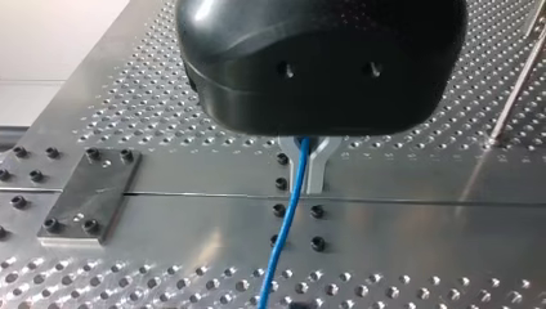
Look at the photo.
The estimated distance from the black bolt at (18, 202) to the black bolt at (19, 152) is 6.6 cm.
